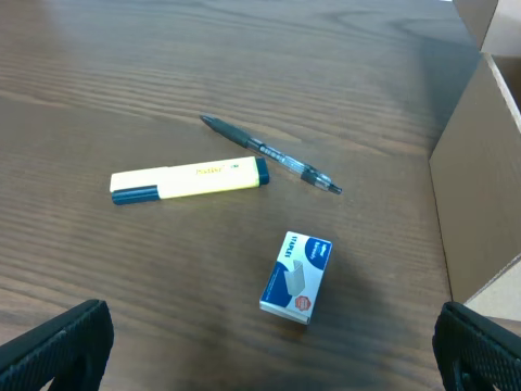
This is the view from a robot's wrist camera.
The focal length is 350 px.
If you read the photo like a line of Hebrew text, does the dark blue cap at pixel [139, 194] come after or before the middle?
=> after
If this photo were flipped left-to-right, on which side would the dark blue cap at pixel [139, 194] appear, left or right?
=> right
